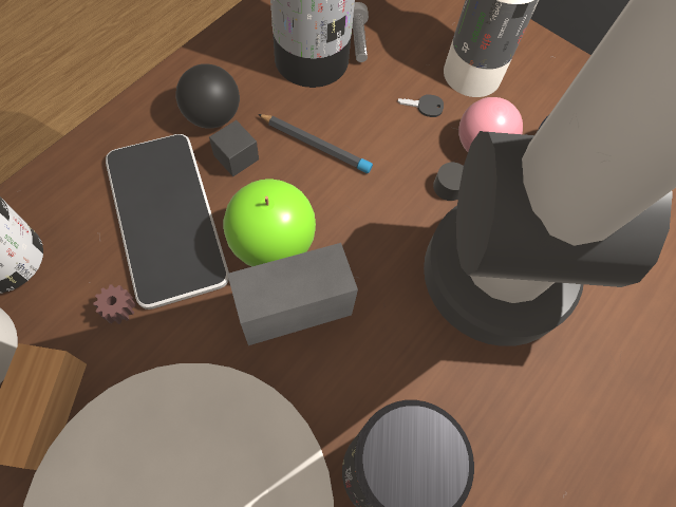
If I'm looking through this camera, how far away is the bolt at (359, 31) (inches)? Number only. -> 22.4
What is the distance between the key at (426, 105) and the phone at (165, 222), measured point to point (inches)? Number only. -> 10.8
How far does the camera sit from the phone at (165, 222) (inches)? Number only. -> 18.8
